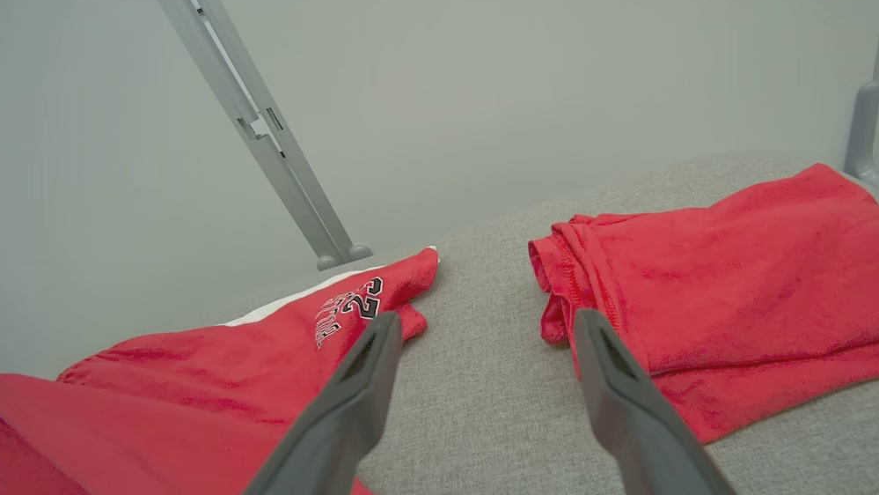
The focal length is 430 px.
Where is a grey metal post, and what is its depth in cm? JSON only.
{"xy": [282, 161], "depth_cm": 72.2}
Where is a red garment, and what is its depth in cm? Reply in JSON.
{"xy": [782, 293], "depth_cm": 21.8}
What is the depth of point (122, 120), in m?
0.667
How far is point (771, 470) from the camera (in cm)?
18.2
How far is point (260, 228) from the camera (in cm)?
78.7
